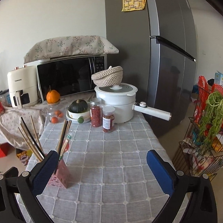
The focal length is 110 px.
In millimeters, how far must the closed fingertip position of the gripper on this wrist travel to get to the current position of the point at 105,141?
344

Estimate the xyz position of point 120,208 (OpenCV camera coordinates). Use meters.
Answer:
(0.032, 0.267, 0.202)

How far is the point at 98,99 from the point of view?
0.509 meters

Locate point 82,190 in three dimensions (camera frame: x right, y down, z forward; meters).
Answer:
(-0.085, 0.244, 0.248)

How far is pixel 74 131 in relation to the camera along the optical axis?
511mm

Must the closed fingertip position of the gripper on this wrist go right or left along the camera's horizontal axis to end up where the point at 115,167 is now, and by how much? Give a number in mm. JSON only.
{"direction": "right", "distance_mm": 27}

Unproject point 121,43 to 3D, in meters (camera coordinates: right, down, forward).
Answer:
(0.090, -0.543, 0.708)

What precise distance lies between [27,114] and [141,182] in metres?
0.731

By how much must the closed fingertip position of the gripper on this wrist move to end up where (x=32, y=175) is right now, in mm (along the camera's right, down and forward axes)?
(-51, 0, -73)

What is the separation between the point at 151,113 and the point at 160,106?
0.224 meters

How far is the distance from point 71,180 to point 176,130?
1.115 m

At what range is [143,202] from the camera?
213 millimetres

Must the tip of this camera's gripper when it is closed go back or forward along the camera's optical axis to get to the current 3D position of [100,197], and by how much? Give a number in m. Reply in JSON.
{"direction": "forward", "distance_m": 0.108}

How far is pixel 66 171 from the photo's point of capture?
274 millimetres

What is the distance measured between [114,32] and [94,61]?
401mm

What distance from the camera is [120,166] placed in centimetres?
34.2

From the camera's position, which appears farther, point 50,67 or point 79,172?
point 50,67

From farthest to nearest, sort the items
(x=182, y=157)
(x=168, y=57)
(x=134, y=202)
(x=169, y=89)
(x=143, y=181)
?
(x=169, y=89) → (x=168, y=57) → (x=182, y=157) → (x=143, y=181) → (x=134, y=202)

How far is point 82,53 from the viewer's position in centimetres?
56.2

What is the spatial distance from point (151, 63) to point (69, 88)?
54.0 centimetres

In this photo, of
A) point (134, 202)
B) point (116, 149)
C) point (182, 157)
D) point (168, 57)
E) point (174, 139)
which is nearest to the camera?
point (134, 202)

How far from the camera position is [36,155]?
22.1cm

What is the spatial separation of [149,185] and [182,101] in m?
0.957

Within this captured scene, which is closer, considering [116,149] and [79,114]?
[116,149]

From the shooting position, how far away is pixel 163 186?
64 mm

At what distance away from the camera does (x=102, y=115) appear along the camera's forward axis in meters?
0.481

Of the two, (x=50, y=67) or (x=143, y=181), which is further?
(x=50, y=67)
